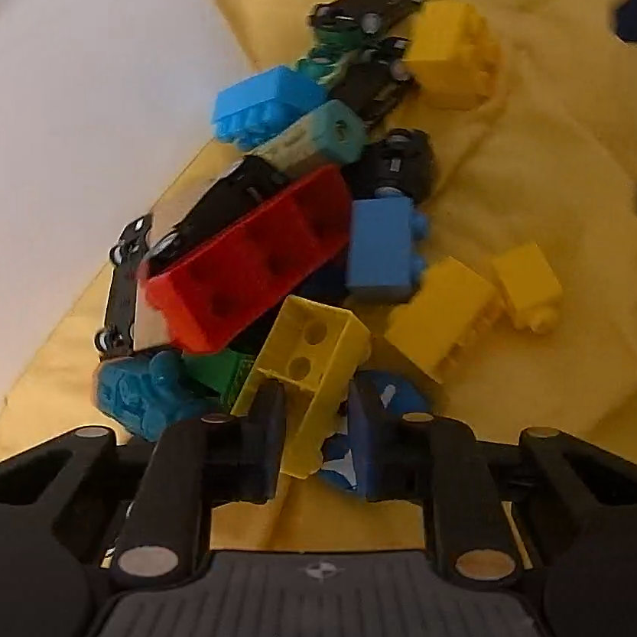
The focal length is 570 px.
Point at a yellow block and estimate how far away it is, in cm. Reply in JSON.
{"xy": [453, 306], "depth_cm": 15.7}
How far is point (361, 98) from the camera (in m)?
0.214
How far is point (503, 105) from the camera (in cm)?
20.1
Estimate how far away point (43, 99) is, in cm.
18.5
